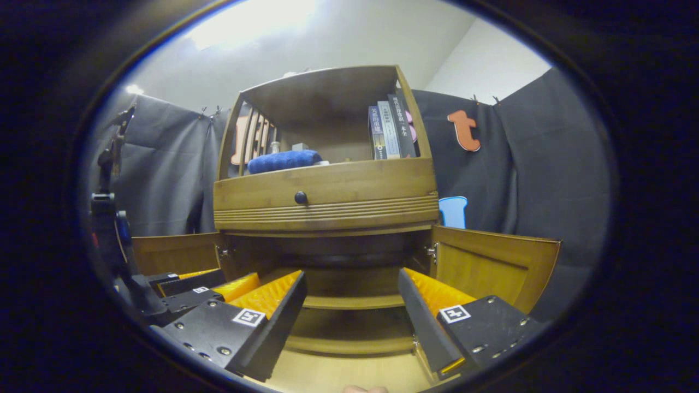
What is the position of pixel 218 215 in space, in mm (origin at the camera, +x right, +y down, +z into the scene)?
(-269, 35, 282)

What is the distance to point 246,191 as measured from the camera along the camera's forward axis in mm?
284

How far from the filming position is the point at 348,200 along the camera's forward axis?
0.873 ft

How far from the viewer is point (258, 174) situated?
28.6 cm

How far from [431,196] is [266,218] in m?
0.273

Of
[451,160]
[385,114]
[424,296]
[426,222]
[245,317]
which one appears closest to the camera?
[245,317]

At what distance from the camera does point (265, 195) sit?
0.919 ft

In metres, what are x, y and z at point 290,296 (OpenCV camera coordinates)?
(-0.039, 0.072, 0.095)

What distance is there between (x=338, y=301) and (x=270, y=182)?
0.871 ft

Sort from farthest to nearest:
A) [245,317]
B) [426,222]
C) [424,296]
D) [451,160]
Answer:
[451,160] → [426,222] → [424,296] → [245,317]

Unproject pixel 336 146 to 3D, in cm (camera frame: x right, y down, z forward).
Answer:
(-5.4, -24.3, 66.1)

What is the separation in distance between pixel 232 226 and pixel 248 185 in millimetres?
95

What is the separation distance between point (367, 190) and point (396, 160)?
0.242ft

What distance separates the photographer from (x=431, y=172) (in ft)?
0.860

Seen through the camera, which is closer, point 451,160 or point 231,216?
point 231,216

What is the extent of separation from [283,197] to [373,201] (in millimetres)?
148

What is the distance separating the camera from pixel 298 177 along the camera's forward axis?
0.915 ft

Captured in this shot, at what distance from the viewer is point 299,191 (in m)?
0.275

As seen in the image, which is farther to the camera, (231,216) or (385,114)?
(385,114)

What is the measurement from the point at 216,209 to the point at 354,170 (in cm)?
29.2

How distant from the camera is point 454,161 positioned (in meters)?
0.781

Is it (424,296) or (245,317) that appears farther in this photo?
(424,296)

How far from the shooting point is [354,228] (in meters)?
0.267
